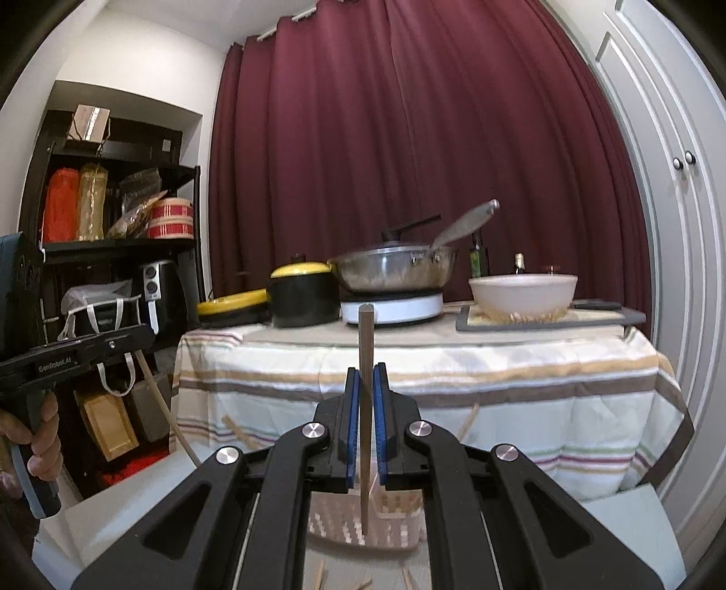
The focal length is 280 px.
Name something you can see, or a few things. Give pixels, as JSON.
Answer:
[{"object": "white work table", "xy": [635, 513]}, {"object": "darker chopstick", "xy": [365, 359]}]

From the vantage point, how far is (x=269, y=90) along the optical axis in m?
1.043

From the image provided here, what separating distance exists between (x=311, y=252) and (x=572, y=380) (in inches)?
39.73

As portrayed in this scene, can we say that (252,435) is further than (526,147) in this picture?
No

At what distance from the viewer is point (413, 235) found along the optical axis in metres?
0.918

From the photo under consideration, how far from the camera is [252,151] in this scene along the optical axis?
1103 mm

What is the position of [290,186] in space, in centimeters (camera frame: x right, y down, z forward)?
(-31.9, -51.2, 107.7)

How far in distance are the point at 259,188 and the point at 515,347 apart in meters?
1.201

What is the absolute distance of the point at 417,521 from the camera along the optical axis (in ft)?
0.842

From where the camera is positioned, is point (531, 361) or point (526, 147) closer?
point (531, 361)

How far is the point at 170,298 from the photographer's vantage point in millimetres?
918

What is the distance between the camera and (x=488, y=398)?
15.40 inches

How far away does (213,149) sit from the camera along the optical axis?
1104mm

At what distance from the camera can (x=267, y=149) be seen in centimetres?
110.7

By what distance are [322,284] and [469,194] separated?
0.578 metres

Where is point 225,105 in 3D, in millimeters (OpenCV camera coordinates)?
(-748, -1076, 1055)

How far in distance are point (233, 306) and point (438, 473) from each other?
2.758 feet

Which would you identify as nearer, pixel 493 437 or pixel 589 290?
pixel 493 437
